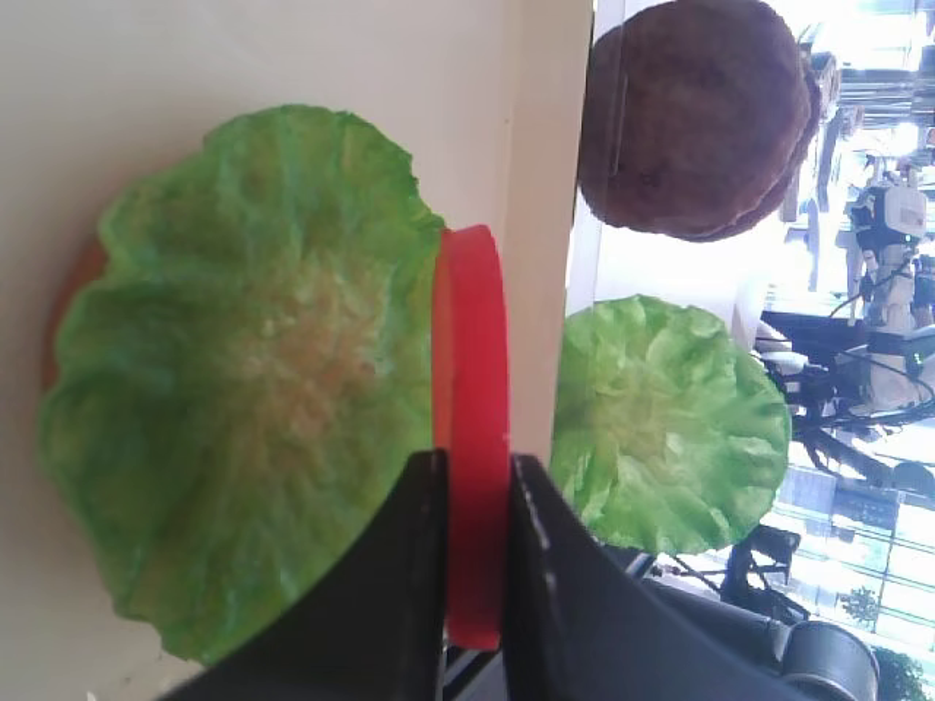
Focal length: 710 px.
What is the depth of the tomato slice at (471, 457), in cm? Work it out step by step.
Physical size ≈ 6.2 cm
Endpoints: (467, 230), (475, 647)
Size in the image = sqrt((475 - 467)^2 + (647 - 230)^2) = 417 px
Distance from the camera = focal length * physical size / size in the image = 710 * 6.2 / 417 = 10.6 cm
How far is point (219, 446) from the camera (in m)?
0.148
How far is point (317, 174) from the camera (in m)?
0.161
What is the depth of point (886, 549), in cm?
343.4
